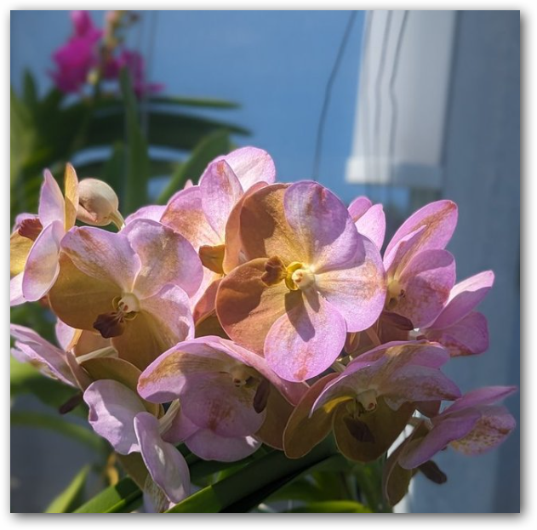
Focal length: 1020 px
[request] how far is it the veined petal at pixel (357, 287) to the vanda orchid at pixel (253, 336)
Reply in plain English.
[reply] Roughly 3.5 centimetres.
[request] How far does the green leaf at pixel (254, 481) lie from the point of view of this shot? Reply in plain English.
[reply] About 35.2 centimetres from the camera.
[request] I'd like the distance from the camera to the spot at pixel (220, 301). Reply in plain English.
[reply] It's about 31.2 centimetres away.
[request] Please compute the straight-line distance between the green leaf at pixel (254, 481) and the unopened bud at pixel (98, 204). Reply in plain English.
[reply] About 10.9 centimetres, straight-line.
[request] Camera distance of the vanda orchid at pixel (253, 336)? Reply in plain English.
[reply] Close to 31.4 centimetres.
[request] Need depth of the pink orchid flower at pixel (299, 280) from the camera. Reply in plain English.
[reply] I'd estimate 32.1 centimetres.
